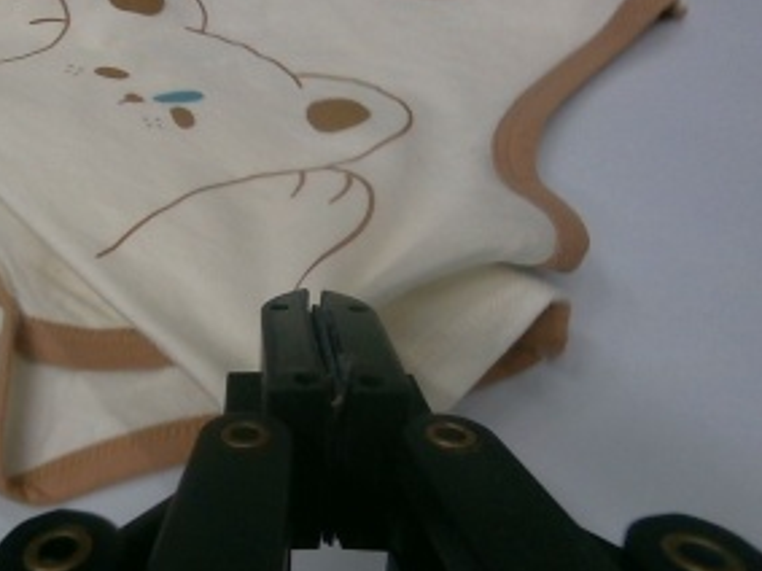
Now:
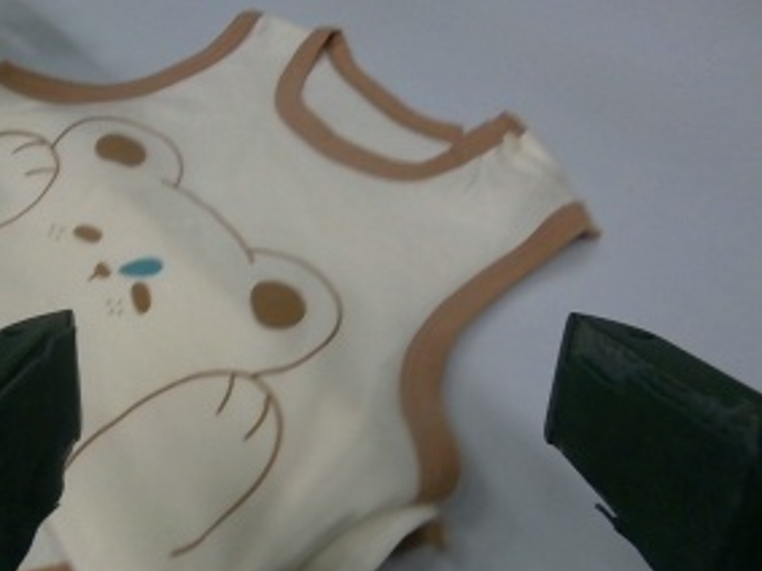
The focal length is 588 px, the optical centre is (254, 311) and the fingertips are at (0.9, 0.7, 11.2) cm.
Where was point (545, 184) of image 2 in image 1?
out of view
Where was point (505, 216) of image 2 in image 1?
[574, 11]
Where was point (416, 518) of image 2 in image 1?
[543, 294]
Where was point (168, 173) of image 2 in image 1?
[191, 20]
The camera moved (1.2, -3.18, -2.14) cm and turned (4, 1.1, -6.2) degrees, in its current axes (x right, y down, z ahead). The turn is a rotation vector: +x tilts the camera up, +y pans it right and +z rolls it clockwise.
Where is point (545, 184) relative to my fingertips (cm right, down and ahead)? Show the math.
Same point in image 1: out of view, so can't triangulate
Estimated depth ≈ 23.9 cm
Right of the camera = (x - centre x) * depth / focal length = (545 - 254) * 23.9 / 588 = 11.8 cm
Down from the camera = (y - centre y) * depth / focal length = (184 - 311) * 23.9 / 588 = -5.2 cm
From the fingertips = (right, down, depth) - fingertips = (11.8, -5.2, 23.9) - (0.9, 0.7, 11.2) = (10.9, -5.9, 12.7) cm
Would closing now pinch that exact spot? no
